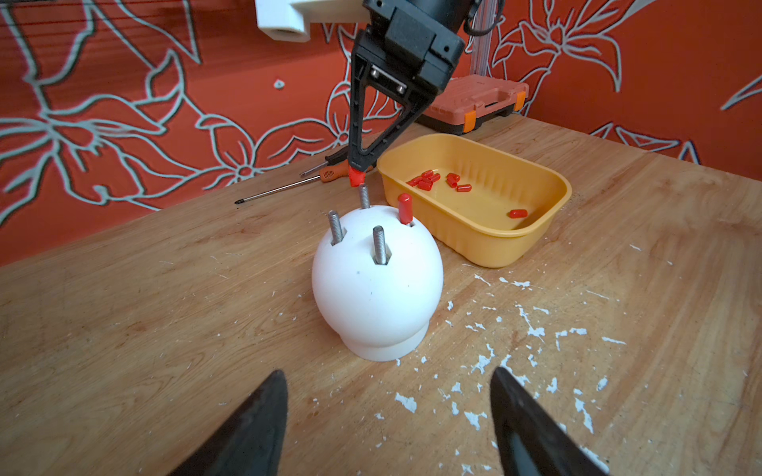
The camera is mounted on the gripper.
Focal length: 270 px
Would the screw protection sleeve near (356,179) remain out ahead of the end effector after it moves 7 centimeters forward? Yes.
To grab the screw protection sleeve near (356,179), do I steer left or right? left
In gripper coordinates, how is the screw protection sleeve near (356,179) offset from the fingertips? Left 2.5 centimeters, up 2.1 centimeters, forward 16.3 centimeters.
